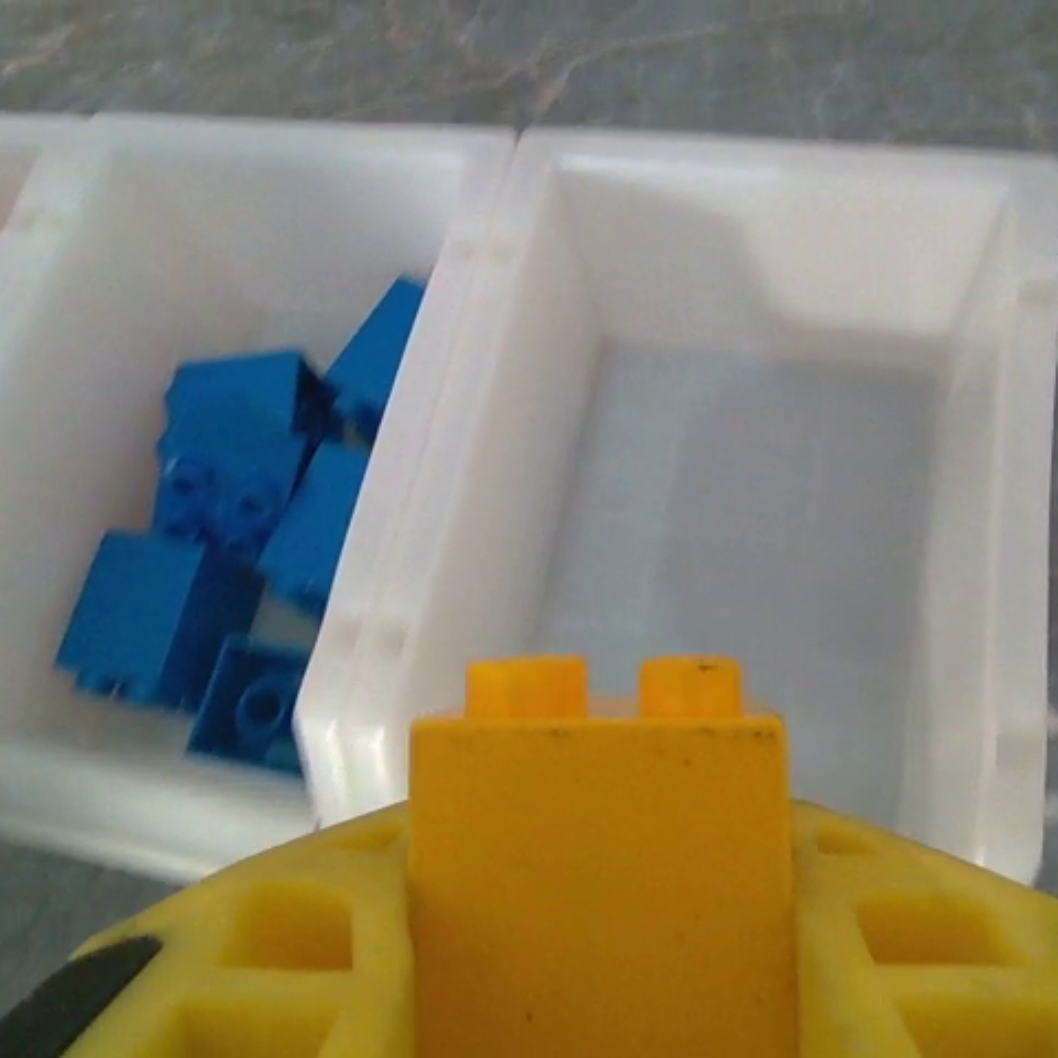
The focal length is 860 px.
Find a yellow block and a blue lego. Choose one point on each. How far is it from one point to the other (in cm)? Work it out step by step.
Yellow block: pixel (602, 860), depth: about 6.8 cm
Blue lego: pixel (157, 607), depth: about 22.2 cm
Offset across the image: about 11.8 cm
Depth offset = 22.2 - 6.8 = 15.4 cm
Distance = sqrt(offset across the image^2 + depth offset^2) = sqrt(11.8^2 + 15.4^2) = 19.4 cm
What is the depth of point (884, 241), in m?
0.200
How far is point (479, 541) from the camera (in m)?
0.185
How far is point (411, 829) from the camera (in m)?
0.070
